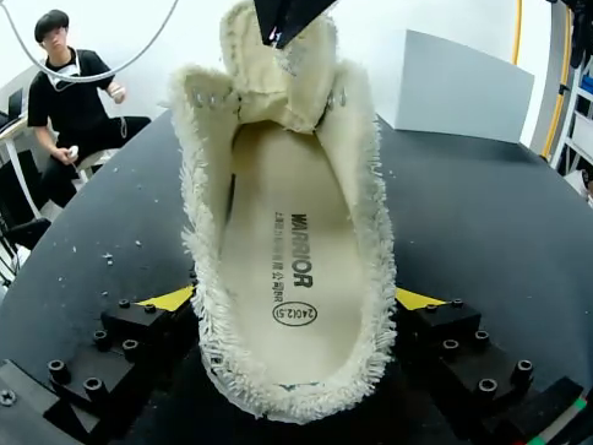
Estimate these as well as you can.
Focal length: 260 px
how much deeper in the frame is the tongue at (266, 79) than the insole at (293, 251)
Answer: 2.3 centimetres.
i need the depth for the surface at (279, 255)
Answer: The depth is 11.8 centimetres.
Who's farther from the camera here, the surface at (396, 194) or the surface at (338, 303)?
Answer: Farther: the surface at (396, 194)
